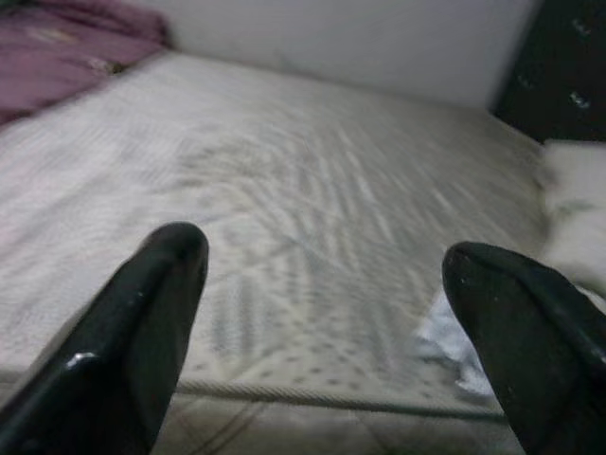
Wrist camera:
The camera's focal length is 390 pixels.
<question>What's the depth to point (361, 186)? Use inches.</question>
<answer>25.6 in</answer>
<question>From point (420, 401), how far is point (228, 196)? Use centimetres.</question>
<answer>35.3 cm</answer>
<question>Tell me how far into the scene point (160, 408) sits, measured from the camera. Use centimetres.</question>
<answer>7.5 cm</answer>
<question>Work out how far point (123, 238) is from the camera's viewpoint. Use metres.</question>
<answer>0.416 m</answer>
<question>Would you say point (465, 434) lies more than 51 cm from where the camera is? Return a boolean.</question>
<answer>false</answer>
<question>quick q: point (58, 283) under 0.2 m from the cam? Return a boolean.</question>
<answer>false</answer>
